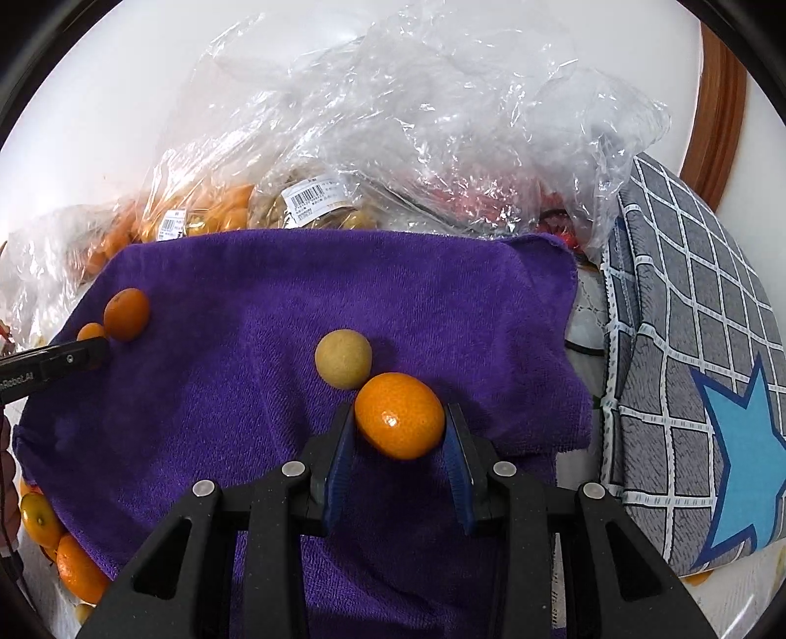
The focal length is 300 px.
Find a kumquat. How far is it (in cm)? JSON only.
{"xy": [399, 416], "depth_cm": 10.3}
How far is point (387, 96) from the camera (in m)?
0.183
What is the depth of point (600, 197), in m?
0.141
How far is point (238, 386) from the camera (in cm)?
13.8
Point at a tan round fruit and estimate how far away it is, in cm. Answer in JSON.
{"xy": [343, 359], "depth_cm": 12.6}
